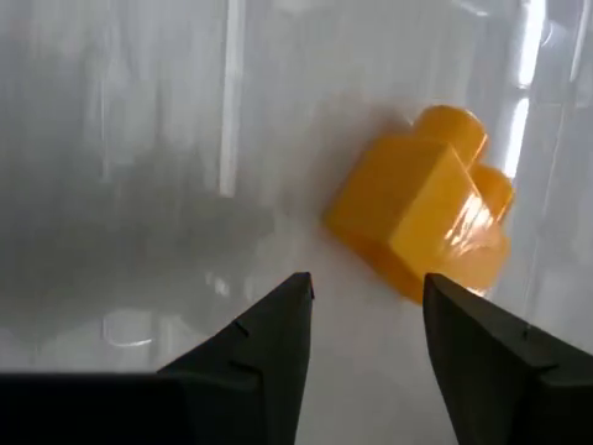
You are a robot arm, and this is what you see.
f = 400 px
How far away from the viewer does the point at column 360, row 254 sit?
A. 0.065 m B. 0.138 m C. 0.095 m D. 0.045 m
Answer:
B. 0.138 m
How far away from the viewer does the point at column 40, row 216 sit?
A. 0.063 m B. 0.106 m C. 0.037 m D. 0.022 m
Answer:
B. 0.106 m
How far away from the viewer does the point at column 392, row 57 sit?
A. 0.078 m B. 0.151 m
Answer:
B. 0.151 m
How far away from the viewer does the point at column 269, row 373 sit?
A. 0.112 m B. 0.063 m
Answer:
B. 0.063 m
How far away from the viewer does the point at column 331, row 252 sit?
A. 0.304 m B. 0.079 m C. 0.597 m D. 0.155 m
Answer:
D. 0.155 m
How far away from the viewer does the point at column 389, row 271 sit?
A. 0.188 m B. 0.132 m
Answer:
B. 0.132 m
